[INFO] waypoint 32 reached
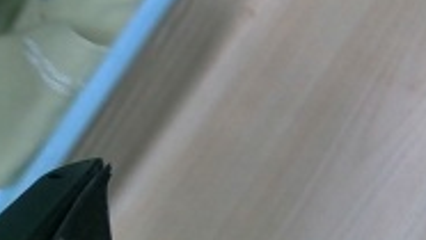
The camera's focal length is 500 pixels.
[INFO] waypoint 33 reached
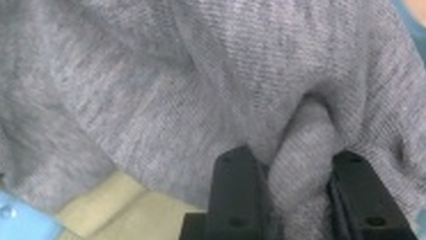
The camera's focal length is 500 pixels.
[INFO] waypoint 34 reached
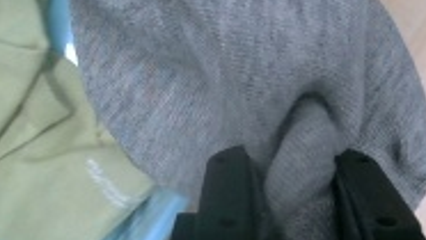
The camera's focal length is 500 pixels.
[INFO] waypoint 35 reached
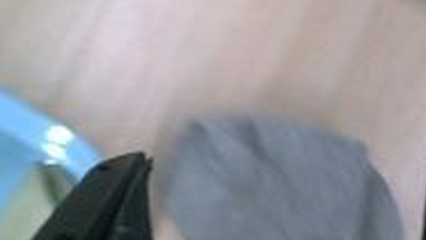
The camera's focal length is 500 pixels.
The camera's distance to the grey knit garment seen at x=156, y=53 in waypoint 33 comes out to 11.4 centimeters.
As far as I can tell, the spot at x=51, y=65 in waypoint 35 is 23.7 centimeters from the camera.
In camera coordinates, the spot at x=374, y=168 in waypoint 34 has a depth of 9.4 centimeters.
